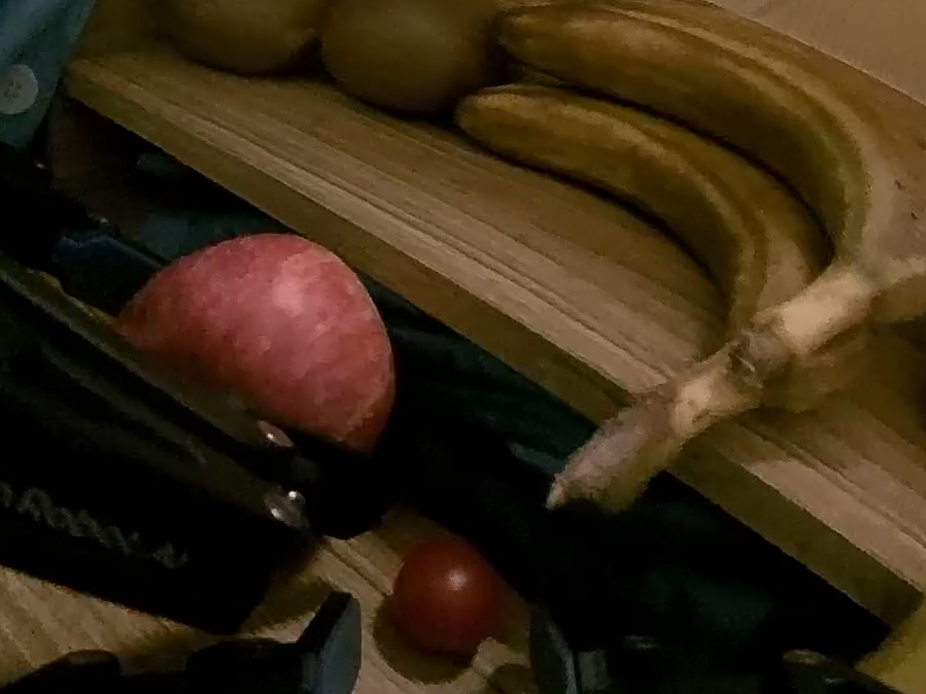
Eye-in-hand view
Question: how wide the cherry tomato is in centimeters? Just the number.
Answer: 2.5

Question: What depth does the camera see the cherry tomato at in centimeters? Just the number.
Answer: 16.4

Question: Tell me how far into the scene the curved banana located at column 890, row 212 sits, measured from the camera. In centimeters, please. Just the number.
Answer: 13.5

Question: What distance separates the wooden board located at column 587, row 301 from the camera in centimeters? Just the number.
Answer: 17.3

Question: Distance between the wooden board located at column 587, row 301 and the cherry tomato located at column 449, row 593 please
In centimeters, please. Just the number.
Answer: 7.3

